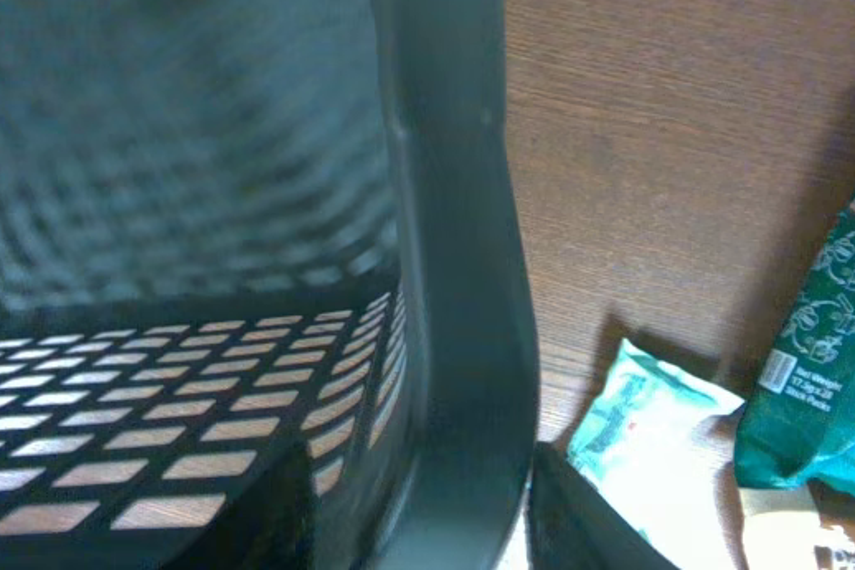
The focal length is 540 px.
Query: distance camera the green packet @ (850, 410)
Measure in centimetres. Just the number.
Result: 28.0
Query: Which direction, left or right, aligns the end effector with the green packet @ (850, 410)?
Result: right
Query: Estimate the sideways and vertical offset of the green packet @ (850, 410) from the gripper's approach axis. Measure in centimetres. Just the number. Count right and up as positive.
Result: [22.5, -11.2]
